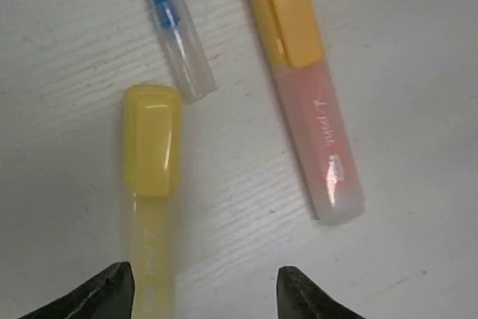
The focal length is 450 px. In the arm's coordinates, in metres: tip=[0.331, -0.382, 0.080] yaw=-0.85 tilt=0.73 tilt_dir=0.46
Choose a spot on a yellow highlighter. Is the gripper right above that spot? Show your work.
Yellow highlighter: at (149, 209)
Going straight down, the gripper lands at: (179, 237)
Offset right in the image ≈ -0.014 m
Offset up in the image ≈ 0.015 m
Image right, in the arm's axes = (cos(yaw), sin(yaw)) = (cos(-0.85), sin(-0.85)) = (0.660, -0.751)
Image up, in the arm's axes = (-sin(yaw), cos(yaw)) = (0.751, 0.660)
Move = offset right · image right + offset up · image up = -0.014 · (0.660, -0.751) + 0.015 · (0.751, 0.660) = (0.002, 0.020) m
Target = tip + move = (0.331, -0.382) + (0.002, 0.020) = (0.333, -0.362) m
Length of the move = √(0.002² + 0.020²) = 0.02010 m
Lined up (within 0.02 m)? 0.02010 ≥ 0.02, so no
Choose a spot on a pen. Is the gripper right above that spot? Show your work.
Pen: at (168, 14)
Going straight down, the gripper lands at: (179, 237)
Offset right in the image ≈ -0.004 m
Offset up in the image ≈ 0.093 m
Image right, in the arm's axes = (cos(yaw), sin(yaw)) = (cos(-0.85), sin(-0.85)) = (0.660, -0.751)
Image up, in the arm's axes = (-sin(yaw), cos(yaw)) = (0.751, 0.660)
Move = offset right · image right + offset up · image up = -0.004 · (0.660, -0.751) + 0.093 · (0.751, 0.660) = (0.067, 0.064) m
Target = tip + move = (0.331, -0.382) + (0.067, 0.064) = (0.398, -0.318) m
Length of the move = √(0.067² + 0.064²) = 0.093 m
Lined up (within 0.02 m)? 0.093 ≥ 0.02, so no
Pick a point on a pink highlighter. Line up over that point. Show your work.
Pink highlighter: at (309, 93)
Going straight down, the gripper lands at: (179, 237)
Offset right in the image ≈ 0.053 m
Offset up in the image ≈ 0.062 m
Image right, in the arm's axes = (cos(yaw), sin(yaw)) = (cos(-0.85), sin(-0.85)) = (0.660, -0.751)
Image up, in the arm's axes = (-sin(yaw), cos(yaw)) = (0.751, 0.660)
Move = offset right · image right + offset up · image up = 0.053 · (0.660, -0.751) + 0.062 · (0.751, 0.660) = (0.082, 0.001) m
Target = tip + move = (0.331, -0.382) + (0.082, 0.001) = (0.413, -0.381) m
Length of the move = √(0.082² + 0.001²) = 0.082 m
Lined up already (within 0.02 m)? 0.082 ≥ 0.02, so no
